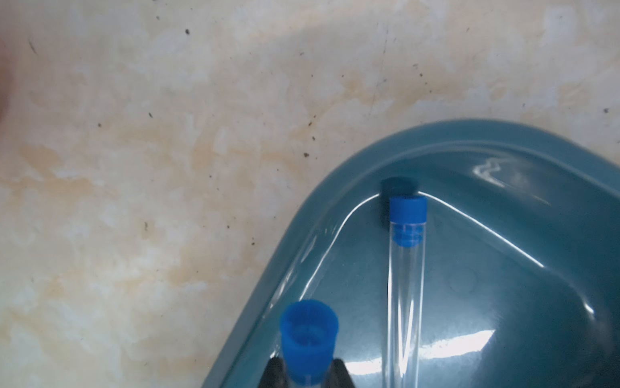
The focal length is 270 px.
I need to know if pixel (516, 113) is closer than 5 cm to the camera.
no
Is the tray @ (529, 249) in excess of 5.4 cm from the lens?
yes
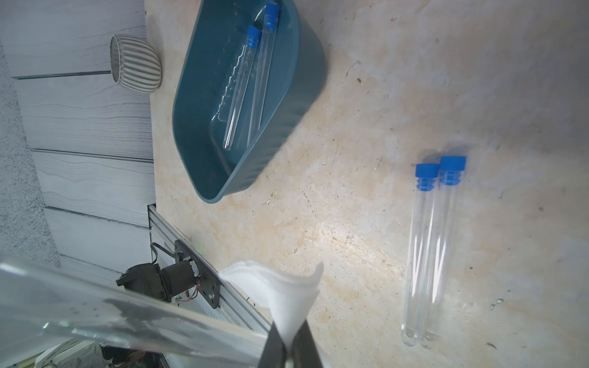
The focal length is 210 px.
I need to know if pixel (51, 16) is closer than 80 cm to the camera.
yes
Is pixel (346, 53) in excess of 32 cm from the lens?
no
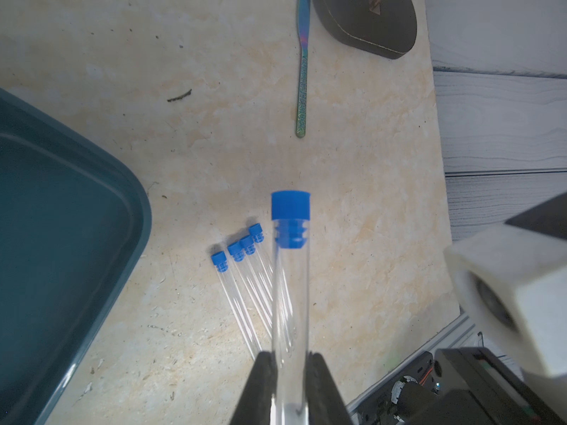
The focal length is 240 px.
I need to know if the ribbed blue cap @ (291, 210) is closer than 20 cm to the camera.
yes
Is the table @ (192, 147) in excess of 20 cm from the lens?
yes
